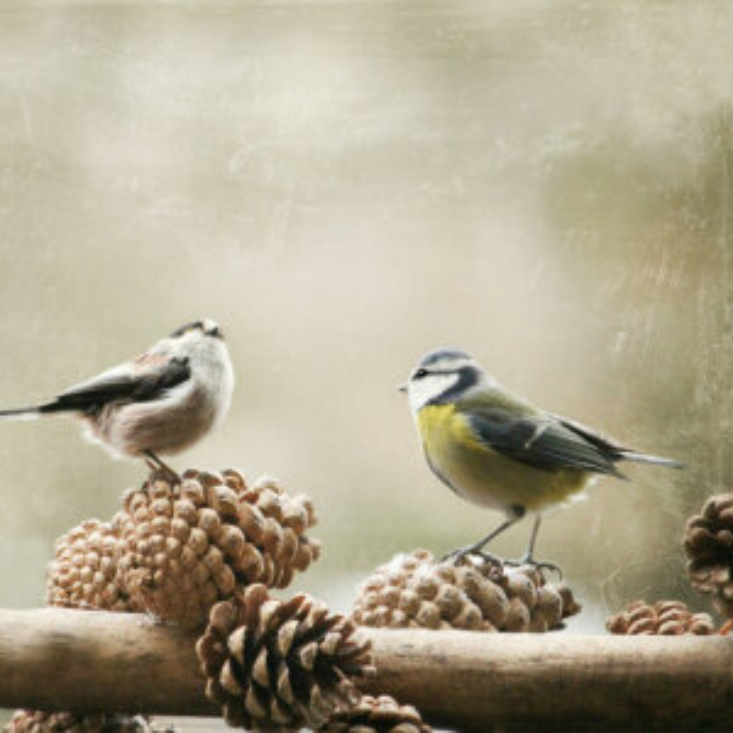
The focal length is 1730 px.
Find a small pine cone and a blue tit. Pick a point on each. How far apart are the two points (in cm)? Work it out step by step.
Small pine cone: pixel (460, 597), depth ≈ 62.5 cm
Blue tit: pixel (504, 445), depth ≈ 65.6 cm
Gap in the image plane ≈ 5.8 cm
Depth gap = 65.6 - 62.5 = 3.1 cm
Straight-line distance = √(gap in the image plane² + depth gap²) = √(5.8² + 3.1²) = 6.6 cm
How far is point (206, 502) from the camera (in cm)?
60.3
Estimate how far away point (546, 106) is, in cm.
81.6
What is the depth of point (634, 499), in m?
0.80
